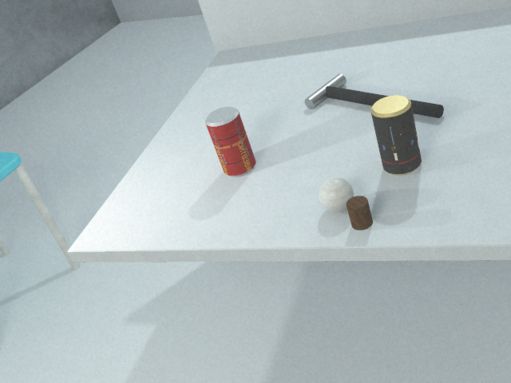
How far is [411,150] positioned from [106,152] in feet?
6.795

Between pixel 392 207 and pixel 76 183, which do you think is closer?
pixel 392 207

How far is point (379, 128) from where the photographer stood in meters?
1.075

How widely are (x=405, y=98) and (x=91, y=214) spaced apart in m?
1.716

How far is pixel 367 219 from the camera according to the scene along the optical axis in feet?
3.345

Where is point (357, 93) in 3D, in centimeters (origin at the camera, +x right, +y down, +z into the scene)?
(20.8, -20.0, 134.7)

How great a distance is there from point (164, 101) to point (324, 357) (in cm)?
189.4

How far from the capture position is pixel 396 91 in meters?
1.359

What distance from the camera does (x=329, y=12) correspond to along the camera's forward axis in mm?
1673

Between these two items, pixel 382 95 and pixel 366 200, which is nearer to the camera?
pixel 366 200

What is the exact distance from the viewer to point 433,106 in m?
1.219

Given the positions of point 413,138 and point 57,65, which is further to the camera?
point 57,65

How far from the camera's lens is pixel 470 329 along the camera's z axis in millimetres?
1571

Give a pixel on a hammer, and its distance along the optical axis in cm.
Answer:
(363, 97), 133.3 cm

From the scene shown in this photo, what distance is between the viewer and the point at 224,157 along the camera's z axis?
1.241m

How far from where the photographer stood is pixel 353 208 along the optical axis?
1.008 meters

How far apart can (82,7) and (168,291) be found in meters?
2.824

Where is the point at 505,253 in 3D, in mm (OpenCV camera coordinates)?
(350, 87, 922)
